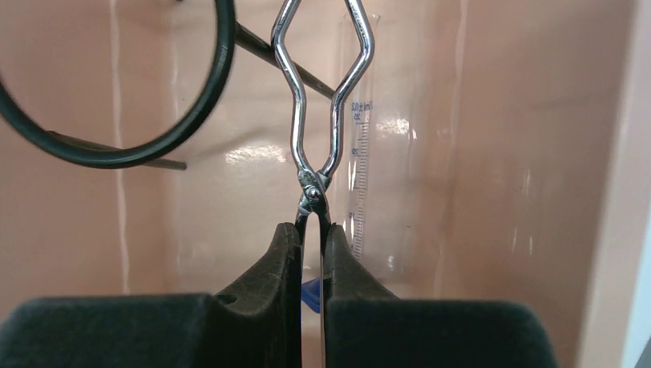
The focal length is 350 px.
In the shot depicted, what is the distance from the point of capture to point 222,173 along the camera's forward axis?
231 mm

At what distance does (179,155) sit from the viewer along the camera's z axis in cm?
23.1

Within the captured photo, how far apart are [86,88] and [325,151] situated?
131 mm

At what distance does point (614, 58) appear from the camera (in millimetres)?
78

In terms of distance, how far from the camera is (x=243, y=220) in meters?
0.233

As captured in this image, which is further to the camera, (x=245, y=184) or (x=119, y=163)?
(x=245, y=184)

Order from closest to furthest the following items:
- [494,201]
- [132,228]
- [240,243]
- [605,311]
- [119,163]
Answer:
[605,311] < [119,163] < [494,201] < [132,228] < [240,243]

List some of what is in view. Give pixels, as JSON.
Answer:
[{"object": "clear measuring tube", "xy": [360, 160]}, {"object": "ring", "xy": [148, 131]}]

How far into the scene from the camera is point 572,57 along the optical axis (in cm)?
9.1

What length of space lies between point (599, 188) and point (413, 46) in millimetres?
153

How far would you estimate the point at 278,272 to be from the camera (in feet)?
0.298

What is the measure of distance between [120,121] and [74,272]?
0.082 meters

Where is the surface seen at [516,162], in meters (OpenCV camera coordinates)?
(0.065, -0.007, 0.117)

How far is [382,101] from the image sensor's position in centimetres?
21.4

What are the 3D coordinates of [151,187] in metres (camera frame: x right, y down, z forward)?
(-0.109, 0.002, 0.217)

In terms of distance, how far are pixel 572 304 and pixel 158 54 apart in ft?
0.774

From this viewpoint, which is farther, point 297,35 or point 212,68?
point 297,35

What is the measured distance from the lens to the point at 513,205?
117 mm
